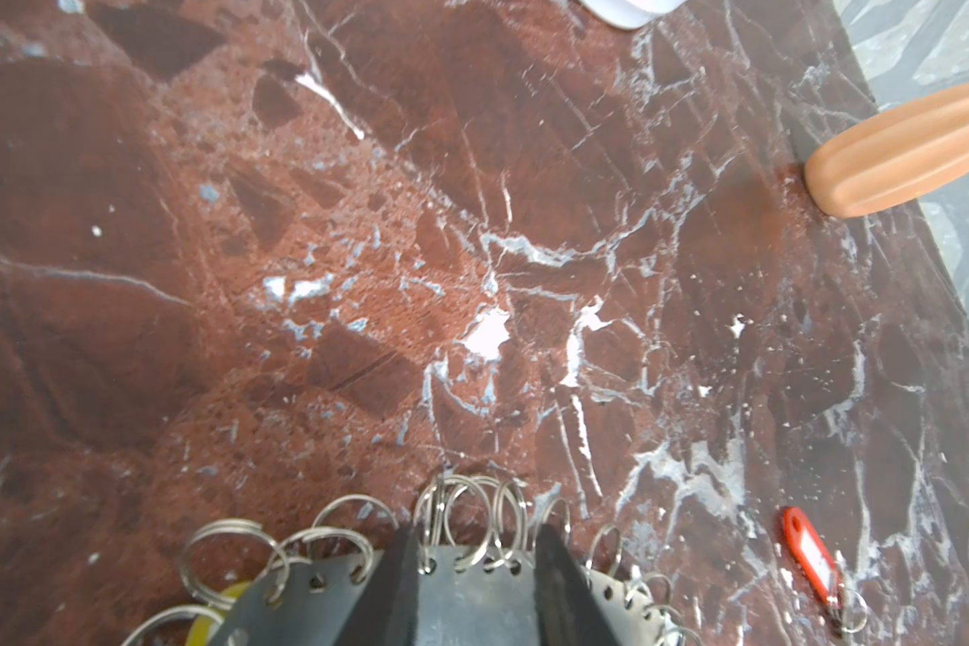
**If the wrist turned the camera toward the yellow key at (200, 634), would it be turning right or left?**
left

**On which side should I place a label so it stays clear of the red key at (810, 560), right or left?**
left

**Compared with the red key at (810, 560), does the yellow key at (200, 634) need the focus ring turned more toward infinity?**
no

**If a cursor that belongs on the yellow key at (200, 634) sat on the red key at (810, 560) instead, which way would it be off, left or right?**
right

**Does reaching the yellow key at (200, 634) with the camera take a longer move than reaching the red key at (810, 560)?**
no

